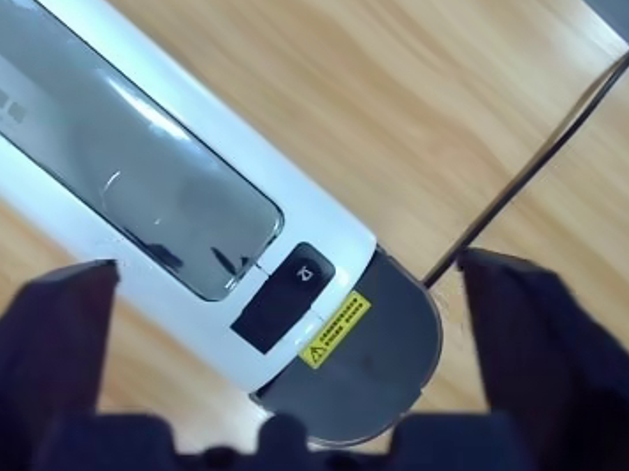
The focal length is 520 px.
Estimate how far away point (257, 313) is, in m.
0.217
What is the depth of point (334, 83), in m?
0.437
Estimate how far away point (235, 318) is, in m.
0.217
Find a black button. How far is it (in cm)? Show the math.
Pixel: (294, 284)
Edge pixels: (248, 341), (321, 254)
Size in the image = sqrt((321 - 248)^2 + (341 - 254)^2) = 114 px
Real size: about 4.7 cm
Distance = focal length * real size / size in the image = 520 * 4.7 / 114 = 21.4 cm
